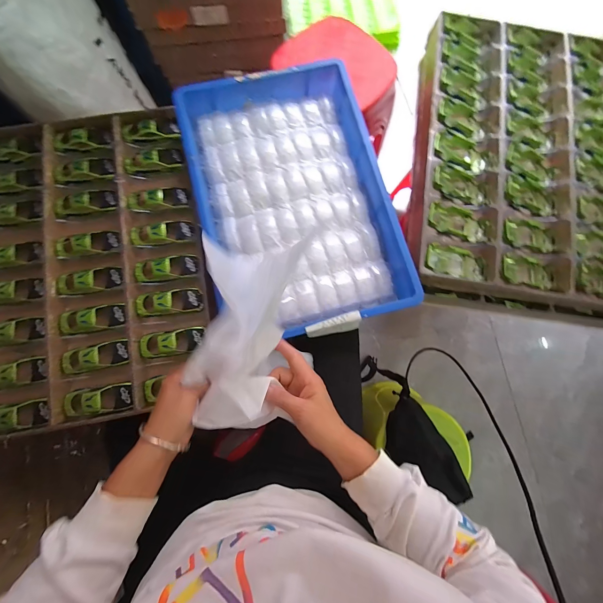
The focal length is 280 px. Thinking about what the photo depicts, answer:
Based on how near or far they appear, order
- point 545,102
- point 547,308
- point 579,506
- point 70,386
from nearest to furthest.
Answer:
point 70,386, point 547,308, point 545,102, point 579,506

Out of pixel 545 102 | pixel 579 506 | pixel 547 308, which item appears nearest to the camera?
pixel 547 308

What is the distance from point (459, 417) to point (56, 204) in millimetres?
1335

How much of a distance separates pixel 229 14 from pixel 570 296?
1210mm

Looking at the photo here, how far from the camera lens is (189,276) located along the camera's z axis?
57.4 cm

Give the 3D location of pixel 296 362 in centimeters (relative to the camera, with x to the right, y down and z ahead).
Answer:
(-0.7, 8.0, 36.2)

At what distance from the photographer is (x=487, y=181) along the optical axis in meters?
0.599

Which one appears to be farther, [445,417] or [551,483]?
[551,483]

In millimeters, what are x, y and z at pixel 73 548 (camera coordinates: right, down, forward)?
(-218, 237, 264)

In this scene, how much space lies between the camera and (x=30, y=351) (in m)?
0.545

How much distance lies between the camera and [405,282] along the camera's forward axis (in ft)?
1.747

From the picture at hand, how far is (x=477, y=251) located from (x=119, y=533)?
71.2 centimetres

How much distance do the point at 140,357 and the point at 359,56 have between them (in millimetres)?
898

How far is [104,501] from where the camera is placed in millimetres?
289

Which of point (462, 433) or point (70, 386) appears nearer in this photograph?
point (70, 386)

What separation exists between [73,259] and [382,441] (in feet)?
2.737

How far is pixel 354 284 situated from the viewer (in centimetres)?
54.8

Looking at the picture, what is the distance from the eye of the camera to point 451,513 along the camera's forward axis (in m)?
0.309

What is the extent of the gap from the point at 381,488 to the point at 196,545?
8.40 inches

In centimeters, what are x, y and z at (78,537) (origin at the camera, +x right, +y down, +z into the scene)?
(-21.9, 23.2, 27.1)

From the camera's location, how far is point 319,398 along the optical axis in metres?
0.351

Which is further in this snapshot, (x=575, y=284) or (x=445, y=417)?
(x=445, y=417)

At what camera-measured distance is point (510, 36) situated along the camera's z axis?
25.78 inches
